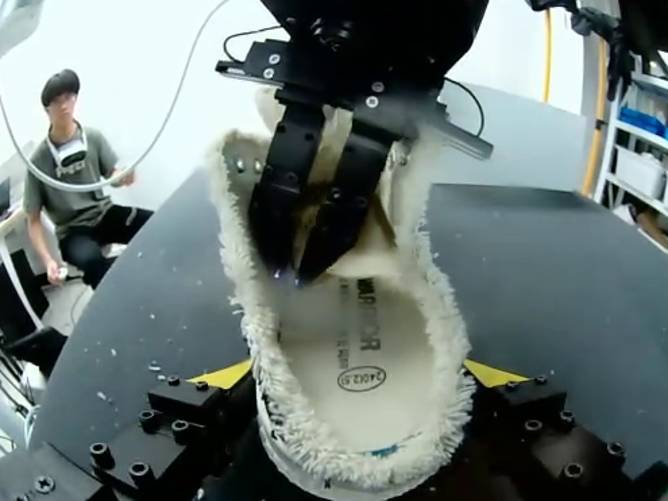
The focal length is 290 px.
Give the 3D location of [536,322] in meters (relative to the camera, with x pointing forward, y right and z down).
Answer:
(0.136, 0.121, 0.042)

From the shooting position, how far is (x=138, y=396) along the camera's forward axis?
10.4 cm

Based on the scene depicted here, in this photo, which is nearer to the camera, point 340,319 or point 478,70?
point 340,319

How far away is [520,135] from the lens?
0.320 m

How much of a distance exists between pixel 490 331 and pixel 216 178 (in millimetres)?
156

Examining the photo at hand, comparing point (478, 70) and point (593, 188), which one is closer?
point (478, 70)

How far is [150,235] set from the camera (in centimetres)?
25.8

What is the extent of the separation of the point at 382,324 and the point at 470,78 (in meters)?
1.743

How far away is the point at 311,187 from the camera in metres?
0.146

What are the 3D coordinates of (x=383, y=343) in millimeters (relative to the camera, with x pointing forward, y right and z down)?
(109, 20, 37)

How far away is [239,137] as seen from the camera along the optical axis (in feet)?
0.416

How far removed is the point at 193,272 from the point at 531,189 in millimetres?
444

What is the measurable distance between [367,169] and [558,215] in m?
0.300

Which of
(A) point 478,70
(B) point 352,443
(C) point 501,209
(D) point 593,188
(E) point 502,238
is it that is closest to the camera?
(B) point 352,443

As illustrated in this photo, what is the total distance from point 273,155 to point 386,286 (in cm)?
8.2

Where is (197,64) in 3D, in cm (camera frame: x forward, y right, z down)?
(114.4, -73.9, -98.0)

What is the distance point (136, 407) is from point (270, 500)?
0.261ft

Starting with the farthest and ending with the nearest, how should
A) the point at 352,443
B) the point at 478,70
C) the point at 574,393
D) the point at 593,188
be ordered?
the point at 593,188
the point at 478,70
the point at 574,393
the point at 352,443

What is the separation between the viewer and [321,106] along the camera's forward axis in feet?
0.374

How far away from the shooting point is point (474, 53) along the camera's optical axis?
1.219m

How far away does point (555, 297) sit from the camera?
0.152 metres

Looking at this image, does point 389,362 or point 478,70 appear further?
point 478,70

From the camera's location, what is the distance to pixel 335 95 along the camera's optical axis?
0.110m
